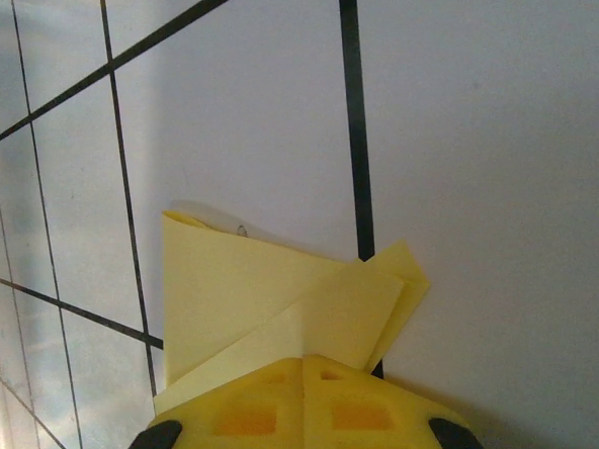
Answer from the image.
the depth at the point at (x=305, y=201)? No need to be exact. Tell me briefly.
The z-distance from the camera to the point at (x=305, y=201) is 0.09 metres.

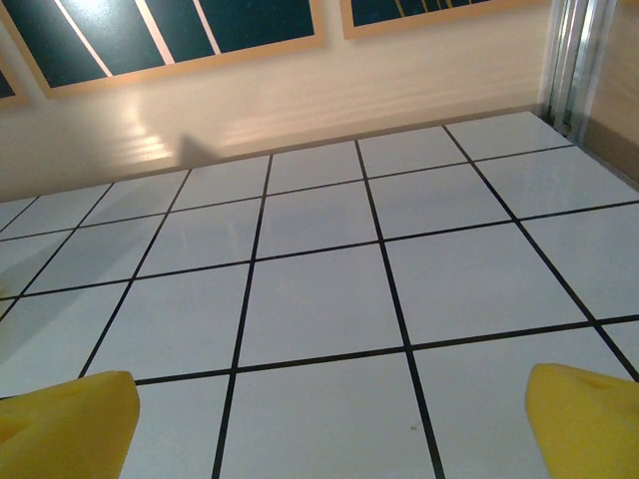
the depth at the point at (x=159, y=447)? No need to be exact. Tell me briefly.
The z-distance from the camera to the point at (x=159, y=447) is 0.20 metres.

